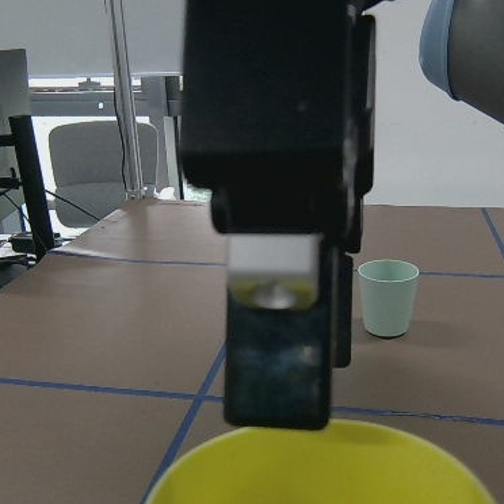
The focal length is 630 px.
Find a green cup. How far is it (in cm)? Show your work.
Location: (388, 281)
Edges: (387, 259), (395, 337)
Size in the image = √((395 - 387)² + (337 - 259)²) = 78 px
Actual size ≈ 10.5 cm
Distance from the camera = focal length × actual size / size in the image = 630 × 10.5 / 78 = 84.8 cm
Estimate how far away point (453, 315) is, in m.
0.873
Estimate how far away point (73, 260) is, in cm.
108.6
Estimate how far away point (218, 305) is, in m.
0.910
